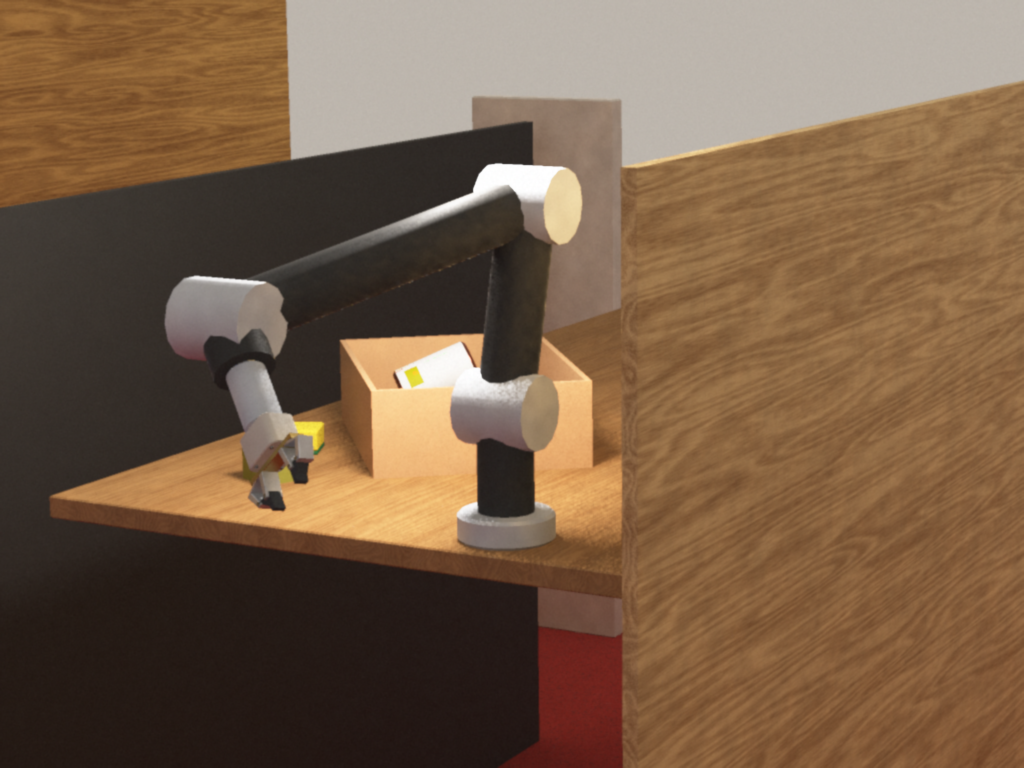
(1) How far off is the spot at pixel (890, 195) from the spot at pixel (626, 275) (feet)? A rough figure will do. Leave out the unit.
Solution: 3
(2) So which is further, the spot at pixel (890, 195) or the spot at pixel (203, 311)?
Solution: spot at pixel (890, 195)
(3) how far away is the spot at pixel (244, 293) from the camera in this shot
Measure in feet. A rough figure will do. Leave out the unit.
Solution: 8
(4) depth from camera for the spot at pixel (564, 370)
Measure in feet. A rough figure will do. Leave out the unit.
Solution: 11
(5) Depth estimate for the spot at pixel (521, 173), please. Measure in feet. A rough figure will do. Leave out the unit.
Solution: 9
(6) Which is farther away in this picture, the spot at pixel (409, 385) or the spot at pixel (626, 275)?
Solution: spot at pixel (409, 385)
